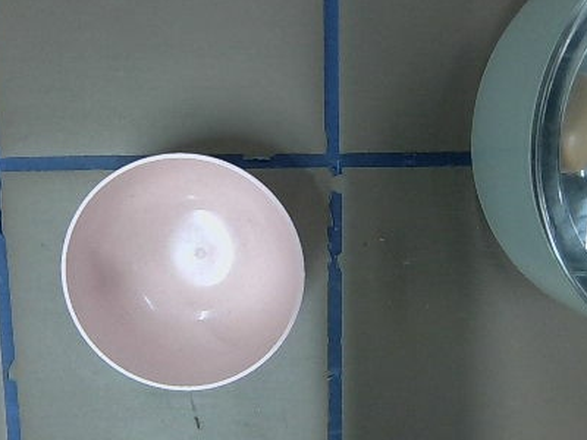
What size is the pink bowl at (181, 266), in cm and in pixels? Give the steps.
True span: about 14.8 cm
Opposite edges: (62, 272), (303, 272)
Span in the image = 303 - 62 = 241 px
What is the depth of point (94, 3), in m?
0.45
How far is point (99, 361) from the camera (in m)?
0.49
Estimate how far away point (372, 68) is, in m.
0.46
